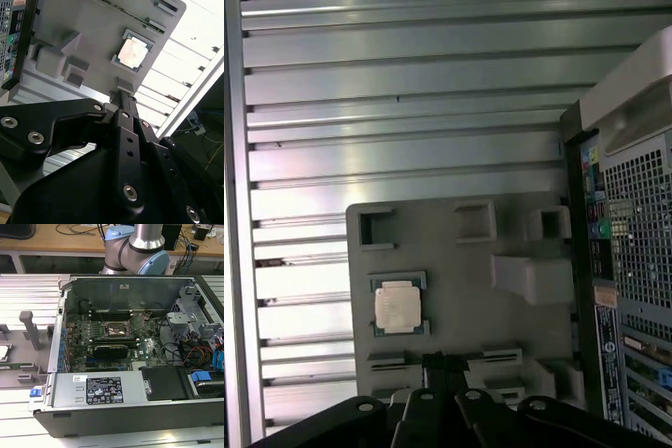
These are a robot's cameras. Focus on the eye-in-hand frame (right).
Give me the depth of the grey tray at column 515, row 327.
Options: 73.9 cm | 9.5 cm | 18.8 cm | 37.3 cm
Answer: 37.3 cm
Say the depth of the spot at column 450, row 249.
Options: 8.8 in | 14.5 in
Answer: 14.5 in
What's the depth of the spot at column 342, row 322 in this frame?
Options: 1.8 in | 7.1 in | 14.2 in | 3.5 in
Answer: 14.2 in
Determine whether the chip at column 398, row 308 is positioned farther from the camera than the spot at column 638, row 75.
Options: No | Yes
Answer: Yes
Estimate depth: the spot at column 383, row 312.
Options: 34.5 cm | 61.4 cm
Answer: 34.5 cm
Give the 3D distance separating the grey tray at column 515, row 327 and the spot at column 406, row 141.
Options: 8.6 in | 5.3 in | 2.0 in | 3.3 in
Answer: 8.6 in
